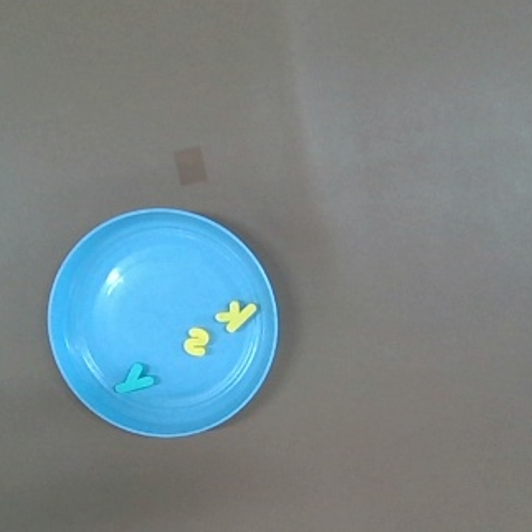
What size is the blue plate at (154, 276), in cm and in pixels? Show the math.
True span ≈ 19.7 cm
Edges: (48, 323), (276, 323)
Span in pixels = 276 - 48 = 228 px
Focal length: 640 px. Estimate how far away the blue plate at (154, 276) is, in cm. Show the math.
Distance = focal length · true span / span in pixels = 640 · 19.7 / 228 = 55.3 cm
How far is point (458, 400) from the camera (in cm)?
58.7
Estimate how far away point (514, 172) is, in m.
0.557
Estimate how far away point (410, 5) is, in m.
0.537
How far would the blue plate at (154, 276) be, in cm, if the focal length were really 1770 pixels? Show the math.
Distance = focal length · true span / span in pixels = 1770 · 19.7 / 228 = 152.9 cm
